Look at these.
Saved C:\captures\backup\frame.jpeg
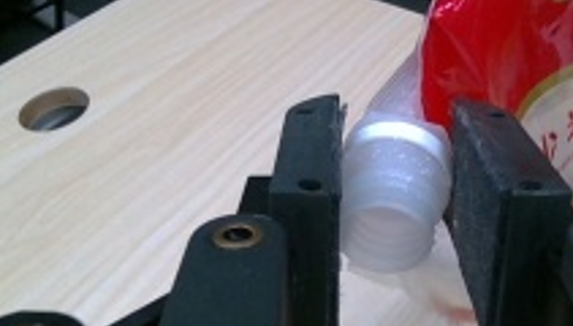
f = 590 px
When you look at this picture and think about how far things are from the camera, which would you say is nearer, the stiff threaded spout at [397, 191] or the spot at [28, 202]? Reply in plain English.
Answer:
The stiff threaded spout at [397, 191], it seems.
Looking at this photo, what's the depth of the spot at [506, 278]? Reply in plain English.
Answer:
Roughly 8.2 centimetres from the viewpoint.
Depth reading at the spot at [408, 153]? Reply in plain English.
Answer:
Roughly 9.9 centimetres.
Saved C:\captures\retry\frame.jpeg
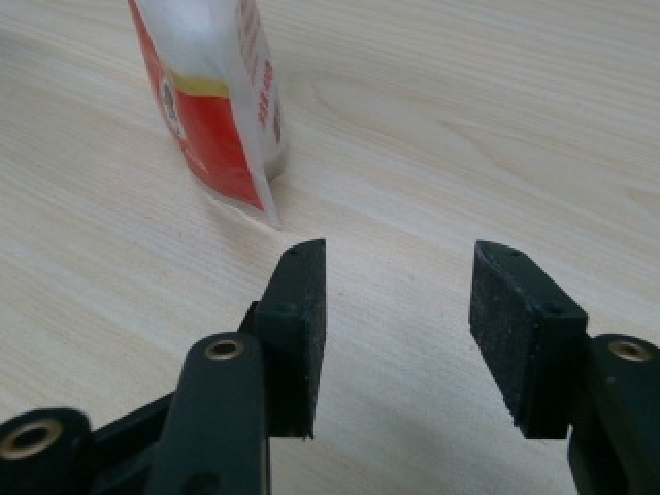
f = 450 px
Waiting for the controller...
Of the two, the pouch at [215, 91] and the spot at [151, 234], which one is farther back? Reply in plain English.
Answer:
Looks like the spot at [151, 234].
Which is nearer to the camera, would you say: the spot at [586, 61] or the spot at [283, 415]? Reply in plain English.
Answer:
It's the spot at [283, 415].
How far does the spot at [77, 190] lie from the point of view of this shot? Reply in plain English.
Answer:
19.2 centimetres, roughly.
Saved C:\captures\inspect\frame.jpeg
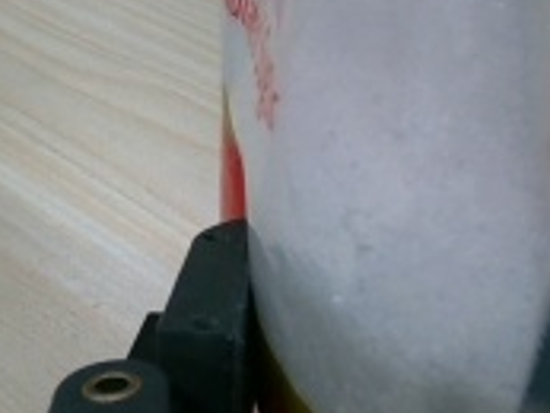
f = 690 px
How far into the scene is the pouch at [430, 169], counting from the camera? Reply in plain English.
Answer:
That's 5.4 centimetres.
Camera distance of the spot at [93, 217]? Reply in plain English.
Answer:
Estimated at 19.8 centimetres.
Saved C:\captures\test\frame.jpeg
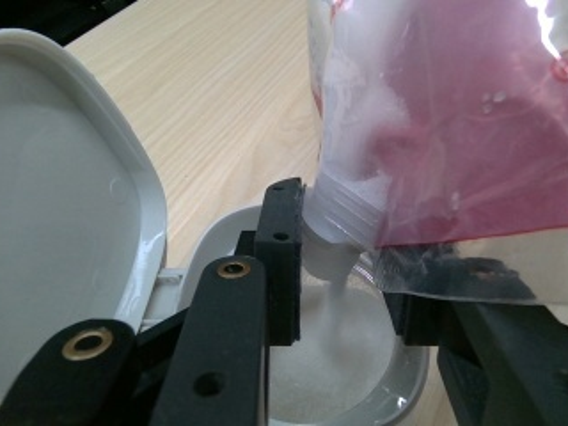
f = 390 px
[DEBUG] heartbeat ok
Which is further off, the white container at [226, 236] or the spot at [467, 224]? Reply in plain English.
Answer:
It would be the white container at [226, 236].
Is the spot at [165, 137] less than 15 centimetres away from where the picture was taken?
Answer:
Nope.
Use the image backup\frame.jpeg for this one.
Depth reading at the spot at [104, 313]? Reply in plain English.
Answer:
32.0 centimetres from the camera.
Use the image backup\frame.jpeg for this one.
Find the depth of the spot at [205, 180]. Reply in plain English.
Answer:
About 38.0 centimetres from the camera.
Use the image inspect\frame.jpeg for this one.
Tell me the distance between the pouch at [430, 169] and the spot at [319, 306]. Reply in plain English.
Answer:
roughly 2.0 centimetres
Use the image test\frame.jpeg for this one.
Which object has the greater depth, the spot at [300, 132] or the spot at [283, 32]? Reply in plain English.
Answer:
The more distant is the spot at [283, 32].
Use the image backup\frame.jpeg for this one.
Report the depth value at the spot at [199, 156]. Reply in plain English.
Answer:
39.7 centimetres.
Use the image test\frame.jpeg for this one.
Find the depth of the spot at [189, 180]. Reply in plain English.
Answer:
Its depth is about 30.4 centimetres.
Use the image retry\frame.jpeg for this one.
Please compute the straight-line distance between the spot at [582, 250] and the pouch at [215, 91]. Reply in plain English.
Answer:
The distance is about 14.0 centimetres.
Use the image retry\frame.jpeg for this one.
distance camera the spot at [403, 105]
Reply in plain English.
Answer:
It's roughly 21.8 centimetres from the lens.
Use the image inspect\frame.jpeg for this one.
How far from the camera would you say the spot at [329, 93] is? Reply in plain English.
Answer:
6.1 centimetres, roughly.
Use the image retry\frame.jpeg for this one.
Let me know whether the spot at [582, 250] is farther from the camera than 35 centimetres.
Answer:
Nope.
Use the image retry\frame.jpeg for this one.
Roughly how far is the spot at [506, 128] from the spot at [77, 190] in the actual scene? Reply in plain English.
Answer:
19.1 centimetres or so.
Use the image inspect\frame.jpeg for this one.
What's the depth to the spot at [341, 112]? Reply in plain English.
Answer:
About 6.0 centimetres from the camera.
